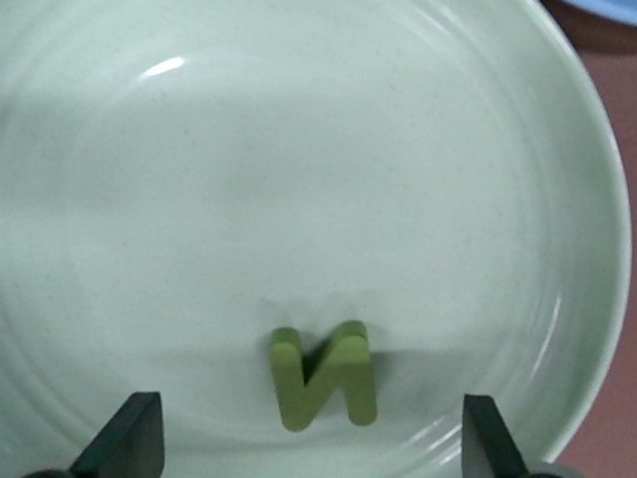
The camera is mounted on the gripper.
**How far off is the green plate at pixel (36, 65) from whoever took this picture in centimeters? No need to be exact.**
16 centimetres

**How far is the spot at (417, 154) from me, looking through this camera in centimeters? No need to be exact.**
16 centimetres

